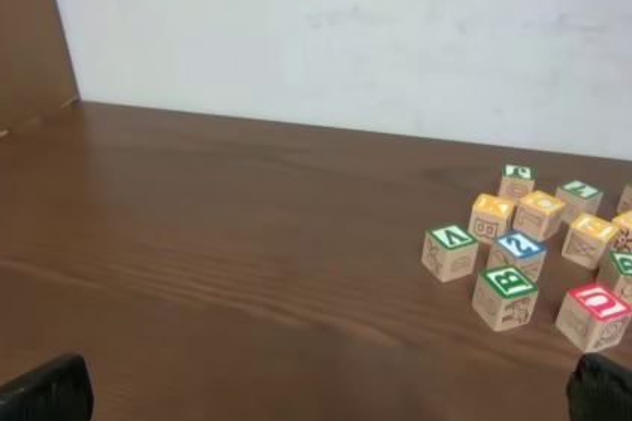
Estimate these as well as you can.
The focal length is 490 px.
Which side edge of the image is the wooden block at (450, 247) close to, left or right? Right
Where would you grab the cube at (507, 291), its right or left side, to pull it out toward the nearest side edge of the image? Right
